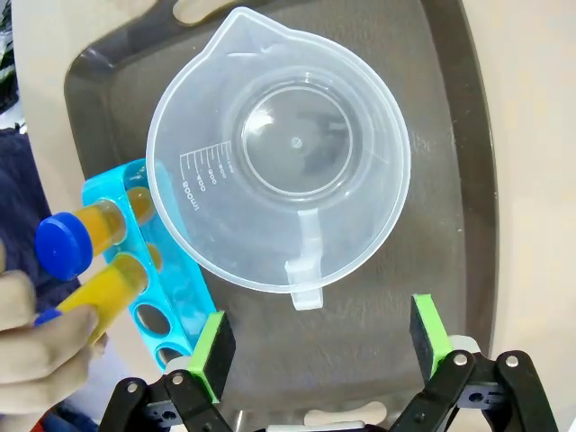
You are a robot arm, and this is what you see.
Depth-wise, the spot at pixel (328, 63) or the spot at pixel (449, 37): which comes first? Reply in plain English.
Comparing the spot at pixel (328, 63) and the spot at pixel (449, 37), the smaller distance from the camera belongs to the spot at pixel (328, 63).
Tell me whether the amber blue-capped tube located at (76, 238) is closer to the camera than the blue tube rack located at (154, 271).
yes
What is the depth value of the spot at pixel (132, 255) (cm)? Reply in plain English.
Judging by eye, the spot at pixel (132, 255) is 19.3 cm from the camera.
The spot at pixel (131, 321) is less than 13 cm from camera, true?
no
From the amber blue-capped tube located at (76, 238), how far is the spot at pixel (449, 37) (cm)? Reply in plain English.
The distance from the amber blue-capped tube located at (76, 238) to the spot at pixel (449, 37) is 24.6 cm.
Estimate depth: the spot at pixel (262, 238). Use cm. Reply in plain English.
The camera's distance to the spot at pixel (262, 238) comes out to 15.5 cm.
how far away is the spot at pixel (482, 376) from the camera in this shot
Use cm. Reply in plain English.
The depth of the spot at pixel (482, 376) is 8.1 cm.
